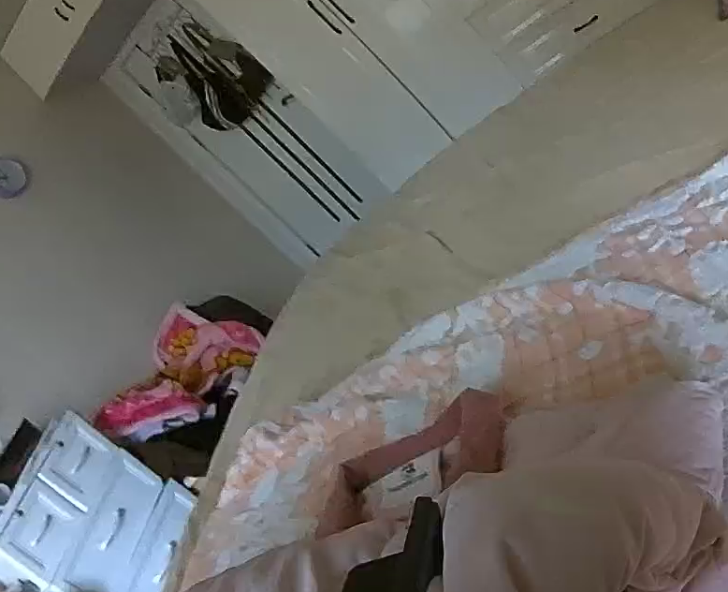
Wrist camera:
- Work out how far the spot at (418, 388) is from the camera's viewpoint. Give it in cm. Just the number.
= 67.5
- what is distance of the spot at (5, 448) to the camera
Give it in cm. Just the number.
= 156.3
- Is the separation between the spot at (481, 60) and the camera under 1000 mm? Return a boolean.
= false
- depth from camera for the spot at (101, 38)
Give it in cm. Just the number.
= 282.1
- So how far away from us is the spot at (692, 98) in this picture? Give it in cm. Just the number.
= 72.1
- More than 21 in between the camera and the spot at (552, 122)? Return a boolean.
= true
